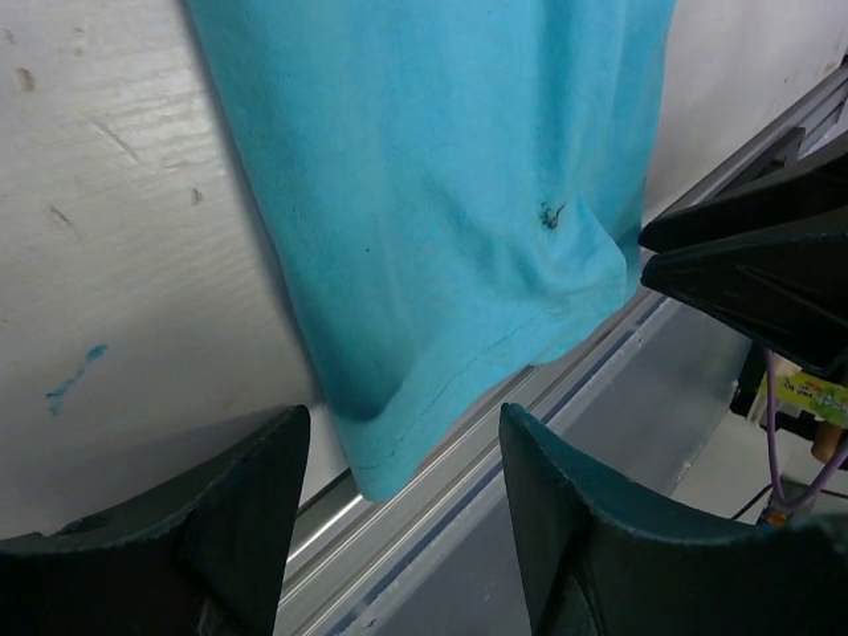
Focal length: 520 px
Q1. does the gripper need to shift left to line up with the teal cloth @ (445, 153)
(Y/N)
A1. N

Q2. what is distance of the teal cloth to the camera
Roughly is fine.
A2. 0.14 meters

